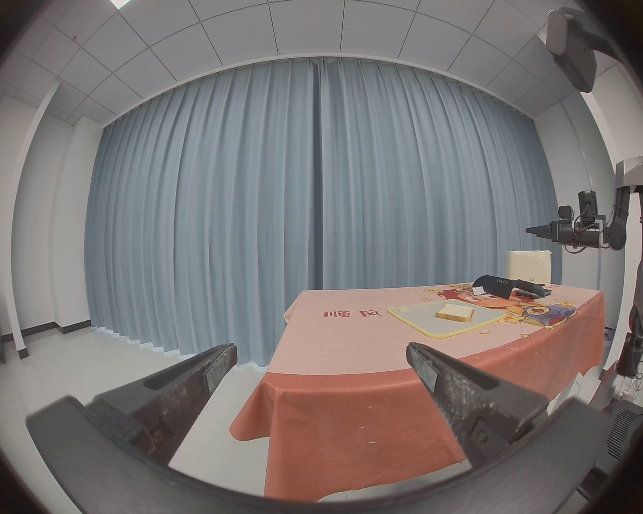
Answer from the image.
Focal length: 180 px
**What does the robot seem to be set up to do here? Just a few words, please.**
Handling a slice of bread

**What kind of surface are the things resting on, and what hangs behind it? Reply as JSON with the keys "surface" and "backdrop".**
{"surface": "table covered with a pink and red patterned tablecloth", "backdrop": "blue-grey curtain"}

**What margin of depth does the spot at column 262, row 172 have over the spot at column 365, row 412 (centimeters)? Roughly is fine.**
108 centimeters.

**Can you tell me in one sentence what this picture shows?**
A wide-angle view past two dark gripper fingers shows a table with a pink and red patterned cloth, holding a slice of bread on a pale board and a black object, with another robot arm at the right and a long blue-grey curtain behind.

